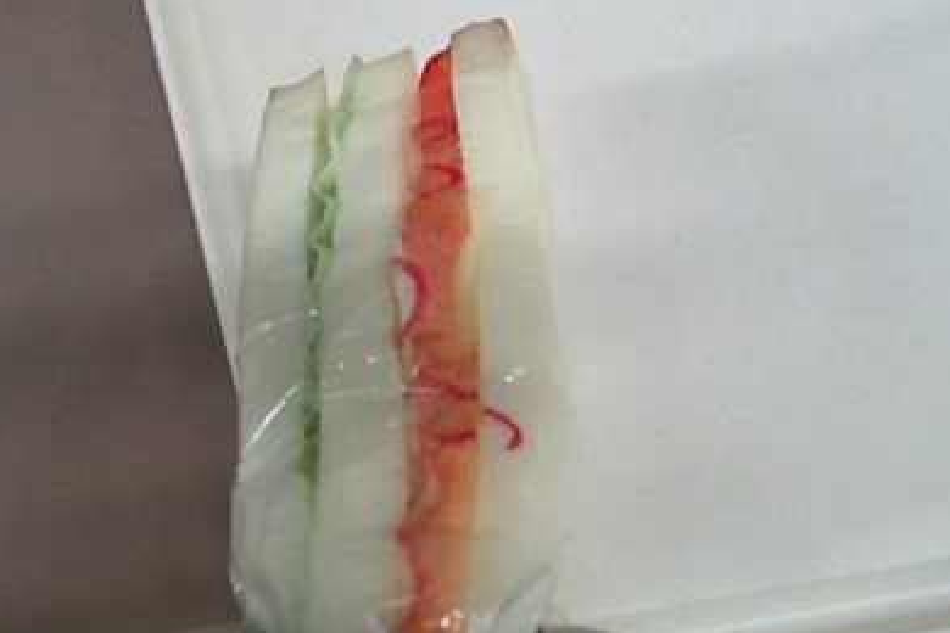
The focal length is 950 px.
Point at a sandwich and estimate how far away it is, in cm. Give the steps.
Pixel: (405, 437)
Endpoints: (239, 435), (571, 435)
Apparent size = 571 - 239 = 332 px
True size ≈ 4.9 cm
Depth = focal length * true size / apparent size = 950 * 4.9 / 332 = 14.0 cm
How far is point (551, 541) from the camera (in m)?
0.128
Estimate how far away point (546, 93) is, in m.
0.268
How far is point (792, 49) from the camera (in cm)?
26.4
